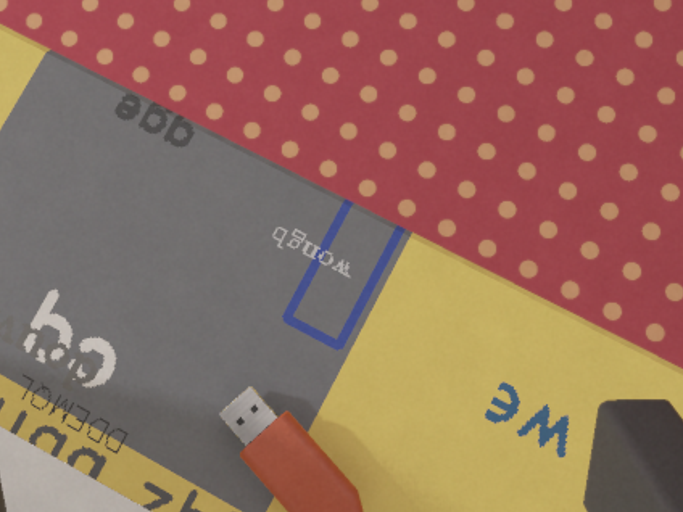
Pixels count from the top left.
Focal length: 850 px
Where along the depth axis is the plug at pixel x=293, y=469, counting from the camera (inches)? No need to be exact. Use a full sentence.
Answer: The range from the camera to the plug at pixel x=293, y=469 is 9 in.
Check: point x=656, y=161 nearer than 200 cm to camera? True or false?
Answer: True.
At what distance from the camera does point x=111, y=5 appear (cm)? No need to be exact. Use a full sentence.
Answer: The camera is separated from point x=111, y=5 by 91 cm.
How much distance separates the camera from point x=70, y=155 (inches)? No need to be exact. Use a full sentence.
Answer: Measured from the camera, point x=70, y=155 is 10 in away.
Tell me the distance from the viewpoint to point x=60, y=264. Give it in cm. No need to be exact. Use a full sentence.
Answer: From where the picture was taken, point x=60, y=264 is about 25 cm away.
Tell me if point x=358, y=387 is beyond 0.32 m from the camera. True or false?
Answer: False.
